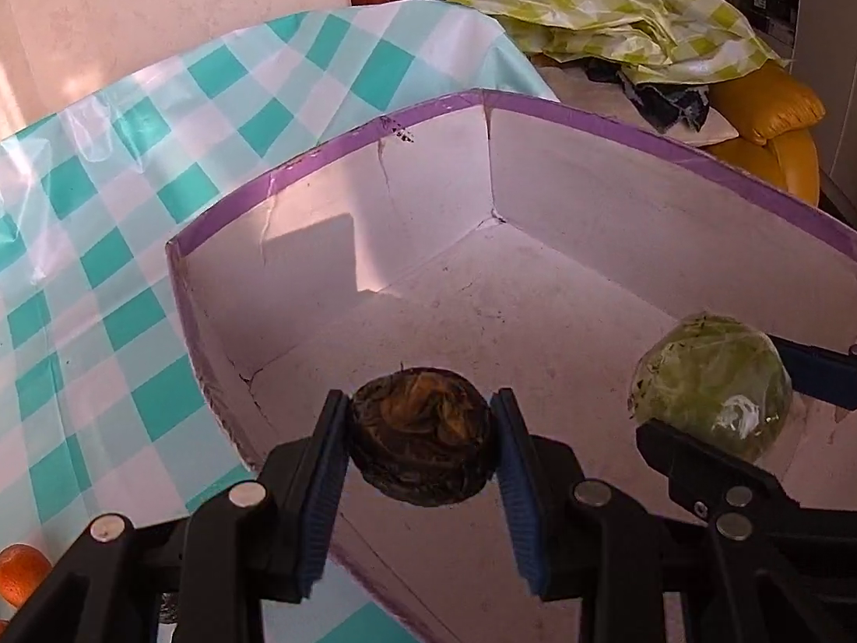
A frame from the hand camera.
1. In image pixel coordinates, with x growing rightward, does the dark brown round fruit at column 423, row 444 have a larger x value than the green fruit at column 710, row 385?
No.
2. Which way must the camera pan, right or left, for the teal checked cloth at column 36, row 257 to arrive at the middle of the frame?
Left.
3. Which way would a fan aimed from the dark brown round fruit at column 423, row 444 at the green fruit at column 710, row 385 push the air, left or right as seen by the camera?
Right.
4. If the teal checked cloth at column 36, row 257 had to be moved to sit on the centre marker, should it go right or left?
Right.
